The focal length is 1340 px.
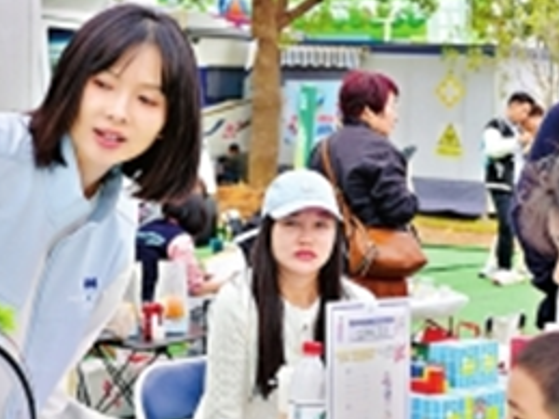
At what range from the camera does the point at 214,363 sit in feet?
9.71

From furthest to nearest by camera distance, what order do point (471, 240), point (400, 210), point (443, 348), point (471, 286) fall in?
point (471, 240) → point (471, 286) → point (400, 210) → point (443, 348)

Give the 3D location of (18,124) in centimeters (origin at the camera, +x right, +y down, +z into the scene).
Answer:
(-39, -13, 207)

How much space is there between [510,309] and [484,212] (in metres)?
7.78

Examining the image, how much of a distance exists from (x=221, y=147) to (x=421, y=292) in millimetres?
12048

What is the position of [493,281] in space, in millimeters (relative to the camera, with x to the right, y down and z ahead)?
(1722, 584, 10702)

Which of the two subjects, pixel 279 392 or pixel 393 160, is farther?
pixel 393 160

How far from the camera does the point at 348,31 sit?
2013 centimetres

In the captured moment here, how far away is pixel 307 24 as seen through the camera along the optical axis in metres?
19.6

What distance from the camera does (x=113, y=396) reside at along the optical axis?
5.70 metres

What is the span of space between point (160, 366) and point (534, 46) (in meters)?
16.7

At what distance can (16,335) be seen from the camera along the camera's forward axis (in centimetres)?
208

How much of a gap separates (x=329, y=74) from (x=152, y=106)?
17.0 m

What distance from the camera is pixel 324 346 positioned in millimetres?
2360

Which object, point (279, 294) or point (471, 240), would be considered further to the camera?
point (471, 240)

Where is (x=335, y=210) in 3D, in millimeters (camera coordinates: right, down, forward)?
(127, 2, 3026)

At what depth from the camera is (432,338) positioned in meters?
2.56

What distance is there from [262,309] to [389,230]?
1845 millimetres

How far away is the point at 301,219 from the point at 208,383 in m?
0.41

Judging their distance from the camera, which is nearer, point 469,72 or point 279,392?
point 279,392

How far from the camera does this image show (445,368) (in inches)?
96.2

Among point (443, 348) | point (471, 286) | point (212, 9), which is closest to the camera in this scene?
point (443, 348)

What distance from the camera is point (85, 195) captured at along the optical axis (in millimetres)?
2100
